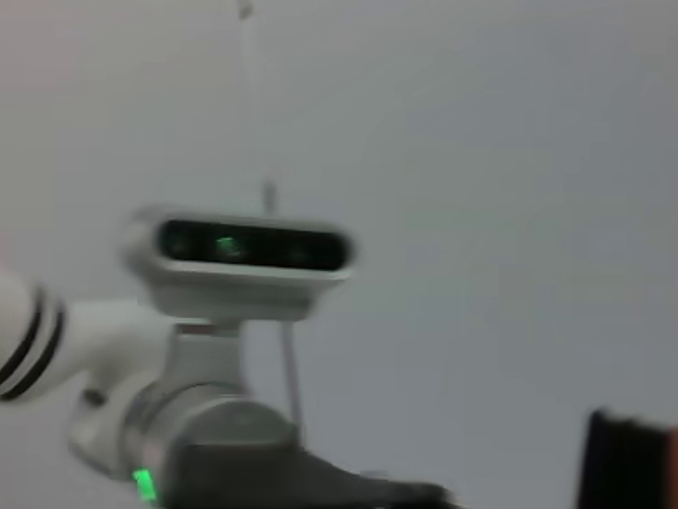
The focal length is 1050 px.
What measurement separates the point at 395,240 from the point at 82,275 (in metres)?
0.238

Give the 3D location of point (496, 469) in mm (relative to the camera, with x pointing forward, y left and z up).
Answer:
(836, -126, -173)

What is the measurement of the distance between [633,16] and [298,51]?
273 mm

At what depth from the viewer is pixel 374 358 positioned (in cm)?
82.6

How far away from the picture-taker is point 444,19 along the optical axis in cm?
82.6

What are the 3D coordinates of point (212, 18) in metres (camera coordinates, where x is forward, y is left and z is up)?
(0.806, 0.095, 0.179)

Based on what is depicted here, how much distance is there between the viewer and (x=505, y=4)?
0.831 m

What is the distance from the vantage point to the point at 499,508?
0.835 metres

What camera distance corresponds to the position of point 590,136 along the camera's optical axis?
84.2cm

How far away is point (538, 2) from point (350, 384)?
33.8cm

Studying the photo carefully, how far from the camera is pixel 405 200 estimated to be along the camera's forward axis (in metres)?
0.826

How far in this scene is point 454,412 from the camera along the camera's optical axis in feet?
2.731

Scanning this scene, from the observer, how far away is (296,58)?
0.814 m

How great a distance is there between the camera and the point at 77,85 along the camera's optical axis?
0.796 m

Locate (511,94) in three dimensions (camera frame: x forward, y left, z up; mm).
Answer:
(834, -138, 128)

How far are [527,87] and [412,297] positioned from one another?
0.192 meters

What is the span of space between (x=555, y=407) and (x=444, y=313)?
0.120m

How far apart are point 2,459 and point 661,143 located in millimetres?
567
